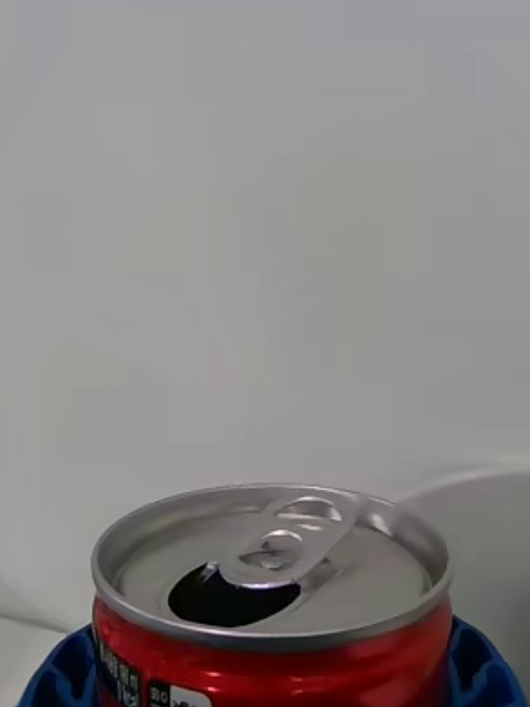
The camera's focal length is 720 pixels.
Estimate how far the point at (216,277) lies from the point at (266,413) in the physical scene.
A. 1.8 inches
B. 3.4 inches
B. 3.4 inches

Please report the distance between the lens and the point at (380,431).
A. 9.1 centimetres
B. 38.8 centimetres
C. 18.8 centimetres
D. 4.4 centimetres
B. 38.8 centimetres

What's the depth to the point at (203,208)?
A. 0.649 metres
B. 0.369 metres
B. 0.369 metres

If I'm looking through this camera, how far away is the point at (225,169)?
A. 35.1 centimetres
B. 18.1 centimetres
A. 35.1 centimetres

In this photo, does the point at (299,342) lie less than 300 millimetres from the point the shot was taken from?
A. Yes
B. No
B. No

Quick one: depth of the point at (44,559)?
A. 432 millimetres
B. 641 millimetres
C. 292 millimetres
B. 641 millimetres

